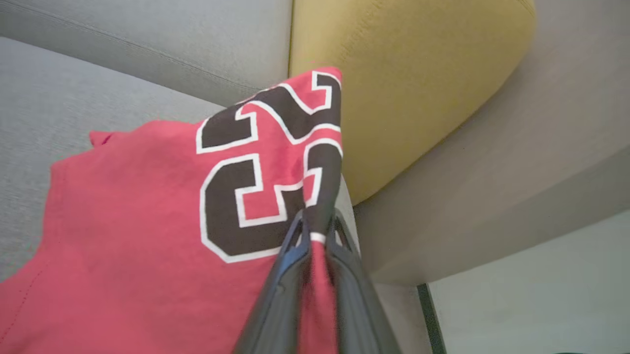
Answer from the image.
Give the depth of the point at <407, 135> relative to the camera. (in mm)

That's 475 mm.

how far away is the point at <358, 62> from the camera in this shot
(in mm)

That's 362 mm.

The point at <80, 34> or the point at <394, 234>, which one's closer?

the point at <80, 34>

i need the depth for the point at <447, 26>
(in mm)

323 mm from the camera.

